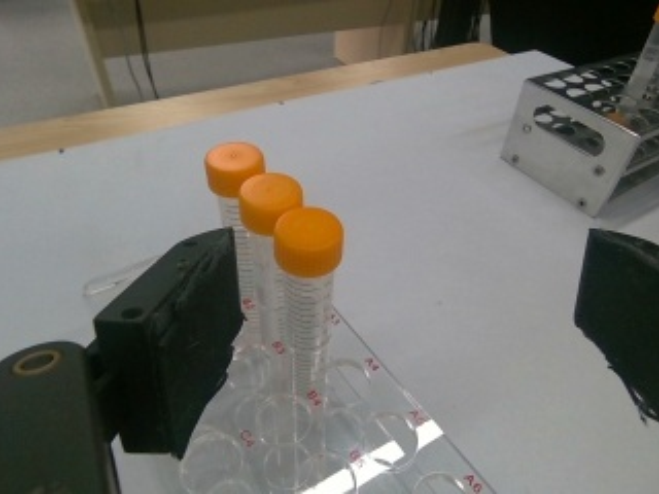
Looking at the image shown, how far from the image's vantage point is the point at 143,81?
1.539 m

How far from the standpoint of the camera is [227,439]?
0.458 feet

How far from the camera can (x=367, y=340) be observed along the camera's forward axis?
0.250 meters

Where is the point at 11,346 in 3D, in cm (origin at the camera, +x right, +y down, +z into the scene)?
(-16.4, 5.2, 24.3)

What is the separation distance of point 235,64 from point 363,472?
2.345m

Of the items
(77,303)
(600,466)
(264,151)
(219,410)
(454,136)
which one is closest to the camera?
(219,410)

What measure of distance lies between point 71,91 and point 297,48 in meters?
1.115

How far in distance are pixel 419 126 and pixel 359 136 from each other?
0.064 metres

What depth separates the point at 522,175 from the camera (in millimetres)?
377

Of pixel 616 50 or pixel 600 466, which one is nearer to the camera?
pixel 600 466

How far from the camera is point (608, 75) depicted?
14.19 inches

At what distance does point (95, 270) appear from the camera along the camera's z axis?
28.4 centimetres

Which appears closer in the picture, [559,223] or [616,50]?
[559,223]

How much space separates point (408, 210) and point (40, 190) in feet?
0.892

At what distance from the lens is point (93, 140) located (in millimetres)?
431

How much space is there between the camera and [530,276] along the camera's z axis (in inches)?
11.34

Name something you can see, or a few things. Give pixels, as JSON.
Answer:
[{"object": "clear plastic rack", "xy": [369, 433]}]

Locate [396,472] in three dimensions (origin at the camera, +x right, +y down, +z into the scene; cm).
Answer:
(2.0, 6.8, 13.3)
